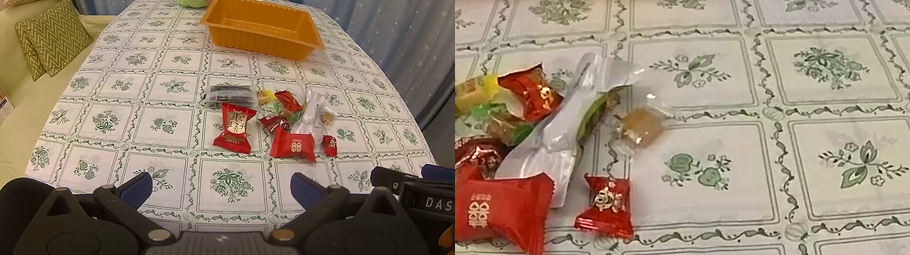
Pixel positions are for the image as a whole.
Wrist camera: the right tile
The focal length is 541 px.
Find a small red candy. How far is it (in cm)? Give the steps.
Position in the image: (606, 204)
Endpoints: (602, 235), (613, 178)
Apparent size = √((613 − 602)² + (235 − 178)²) = 58 px
Real size ≈ 3.1 cm
Distance from the camera = focal length × real size ÷ apparent size = 541 × 3.1 ÷ 58 = 28.9 cm
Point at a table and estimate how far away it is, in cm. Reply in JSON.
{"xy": [854, 147], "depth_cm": 30.9}
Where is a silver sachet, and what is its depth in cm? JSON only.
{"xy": [567, 132], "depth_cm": 30.9}
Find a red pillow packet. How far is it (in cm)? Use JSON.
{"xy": [494, 213], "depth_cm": 27.0}
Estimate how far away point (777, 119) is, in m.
0.328
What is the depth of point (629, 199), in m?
0.287
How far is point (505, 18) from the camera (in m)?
0.428
